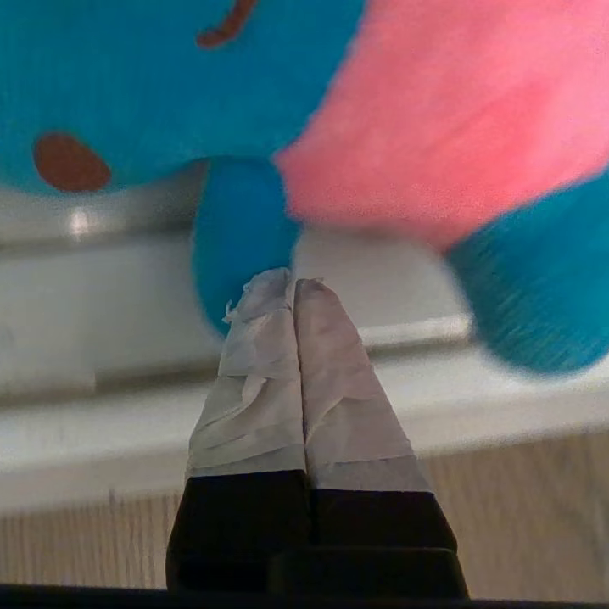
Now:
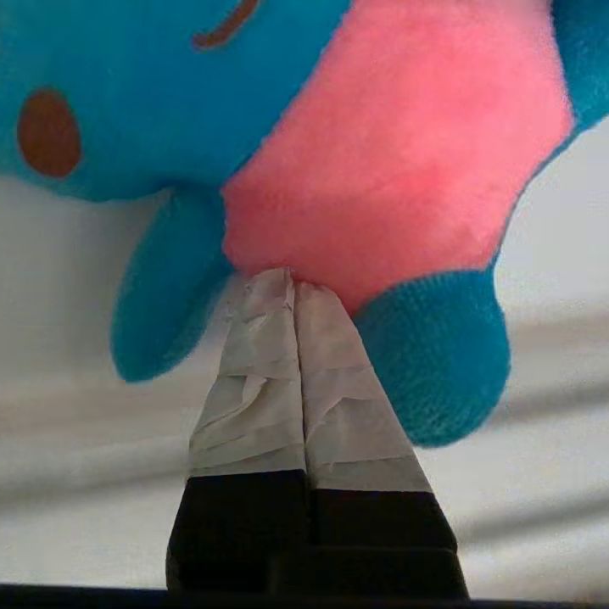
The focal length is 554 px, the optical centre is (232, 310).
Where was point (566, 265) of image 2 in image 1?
out of view
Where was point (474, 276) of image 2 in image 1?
moved
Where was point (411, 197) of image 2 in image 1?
moved
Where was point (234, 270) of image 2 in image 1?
moved
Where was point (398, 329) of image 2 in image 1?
moved
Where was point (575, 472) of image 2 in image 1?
out of view
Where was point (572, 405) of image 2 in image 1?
out of view
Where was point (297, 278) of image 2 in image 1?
moved
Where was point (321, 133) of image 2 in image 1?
moved
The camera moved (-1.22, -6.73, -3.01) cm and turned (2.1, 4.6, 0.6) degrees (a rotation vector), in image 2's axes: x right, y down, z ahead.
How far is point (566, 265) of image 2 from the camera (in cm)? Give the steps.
In image 1: out of view, so can't triangulate
Depth ≈ 19.1 cm
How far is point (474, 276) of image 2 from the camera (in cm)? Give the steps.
In image 1: it moved, so can't triangulate
Depth ≈ 12.1 cm
